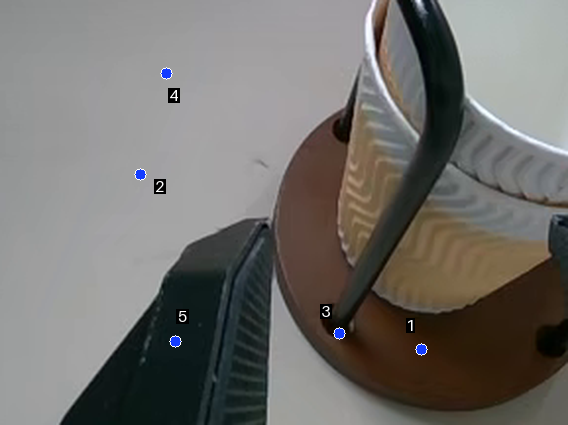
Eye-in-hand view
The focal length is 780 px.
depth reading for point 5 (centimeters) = 7
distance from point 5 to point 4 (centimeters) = 20
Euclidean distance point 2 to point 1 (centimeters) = 10
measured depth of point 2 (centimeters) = 24
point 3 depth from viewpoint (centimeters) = 22
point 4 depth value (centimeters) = 26
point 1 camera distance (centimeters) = 22
